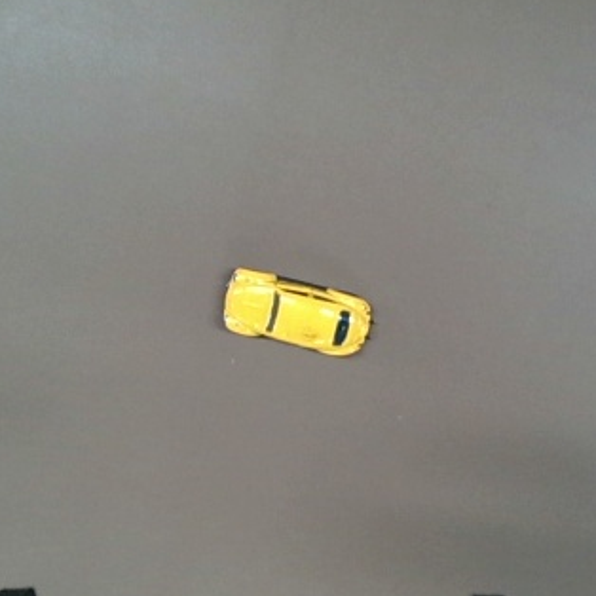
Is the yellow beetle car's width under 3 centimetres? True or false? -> false
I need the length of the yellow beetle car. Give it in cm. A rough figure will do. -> 10
